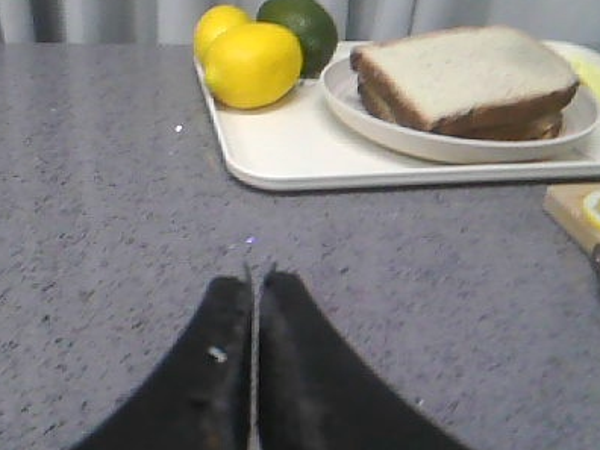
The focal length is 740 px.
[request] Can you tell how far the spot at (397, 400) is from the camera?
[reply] 8.4 centimeters
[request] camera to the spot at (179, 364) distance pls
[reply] 9.2 centimeters
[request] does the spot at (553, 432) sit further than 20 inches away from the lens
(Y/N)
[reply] N
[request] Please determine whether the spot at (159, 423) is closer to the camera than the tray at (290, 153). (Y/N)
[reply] Y
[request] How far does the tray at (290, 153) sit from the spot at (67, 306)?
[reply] 20.6 centimeters
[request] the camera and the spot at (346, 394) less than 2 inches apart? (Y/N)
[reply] N
